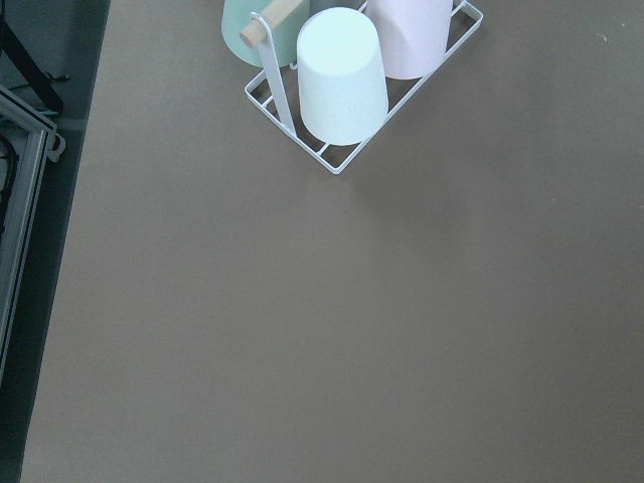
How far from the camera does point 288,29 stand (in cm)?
36.3

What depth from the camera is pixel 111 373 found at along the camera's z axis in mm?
446

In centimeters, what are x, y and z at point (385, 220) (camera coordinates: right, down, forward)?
(6.2, -2.3, 46.0)

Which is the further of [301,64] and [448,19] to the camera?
[448,19]

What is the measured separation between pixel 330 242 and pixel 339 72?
0.590 ft

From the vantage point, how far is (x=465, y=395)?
0.425m

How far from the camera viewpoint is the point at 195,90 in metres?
0.498

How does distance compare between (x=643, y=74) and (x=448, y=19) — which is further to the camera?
(x=643, y=74)

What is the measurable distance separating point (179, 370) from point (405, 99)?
1.140 ft

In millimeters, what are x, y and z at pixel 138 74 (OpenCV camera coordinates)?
(-199, -183, 505)

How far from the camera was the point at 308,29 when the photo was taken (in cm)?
32.5

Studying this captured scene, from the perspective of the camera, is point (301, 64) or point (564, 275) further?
point (564, 275)

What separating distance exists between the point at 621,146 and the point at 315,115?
314 mm

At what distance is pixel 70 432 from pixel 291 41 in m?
0.405

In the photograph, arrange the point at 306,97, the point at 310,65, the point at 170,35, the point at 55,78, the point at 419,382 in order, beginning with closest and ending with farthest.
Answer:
1. the point at 310,65
2. the point at 306,97
3. the point at 419,382
4. the point at 170,35
5. the point at 55,78

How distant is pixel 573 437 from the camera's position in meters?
0.413

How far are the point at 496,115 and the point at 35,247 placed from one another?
1313mm

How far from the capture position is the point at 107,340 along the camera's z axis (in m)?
0.453

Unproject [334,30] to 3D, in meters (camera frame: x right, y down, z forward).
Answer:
(0.008, -0.148, 0.324)

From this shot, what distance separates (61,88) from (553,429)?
157.8 centimetres

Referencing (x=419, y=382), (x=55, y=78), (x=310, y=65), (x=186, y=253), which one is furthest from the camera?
(x=55, y=78)

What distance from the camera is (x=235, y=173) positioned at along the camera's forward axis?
478mm

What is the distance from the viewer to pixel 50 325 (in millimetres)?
458
